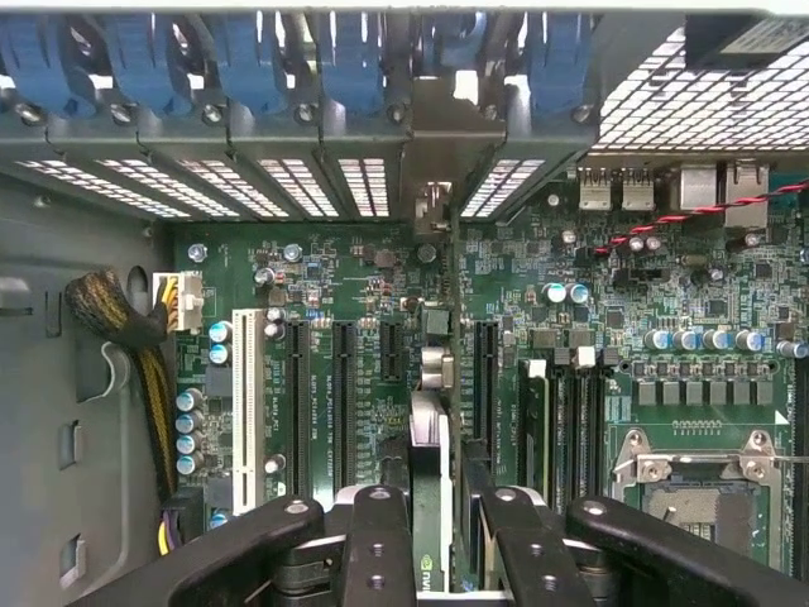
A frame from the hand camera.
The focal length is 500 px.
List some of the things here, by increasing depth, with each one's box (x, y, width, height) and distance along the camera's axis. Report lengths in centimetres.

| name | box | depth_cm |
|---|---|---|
| black yellow cable bundle | [66, 271, 112, 231] | 14.9 |
| white expansion slot | [231, 310, 34, 205] | 20.4 |
| black expansion slot | [379, 321, 24, 61] | 20.8 |
| black expansion slot | [331, 321, 25, 171] | 20.8 |
| blue silver capacitor | [209, 321, 24, 23] | 20.9 |
| blue silver capacitor | [176, 451, 28, 24] | 20.9 |
| blue silver capacitor | [176, 431, 26, 24] | 21.0 |
| blue silver capacitor | [209, 344, 21, 21] | 21.0 |
| blue silver capacitor | [174, 410, 30, 24] | 21.0 |
| blue silver capacitor | [209, 512, 21, 18] | 21.0 |
| blue silver capacitor | [703, 330, 30, 20] | 21.0 |
| blue silver capacitor | [176, 388, 28, 24] | 21.1 |
| blue silver capacitor | [734, 330, 31, 23] | 21.1 |
| black expansion slot | [286, 320, 26, 177] | 21.1 |
| blue silver capacitor | [643, 330, 28, 20] | 21.1 |
| black expansion slot | [473, 321, 25, 151] | 21.2 |
| blue silver capacitor | [565, 283, 24, 22] | 21.3 |
| blue silver capacitor | [776, 341, 33, 18] | 21.6 |
| green motherboard | [174, 182, 635, 390] | 21.9 |

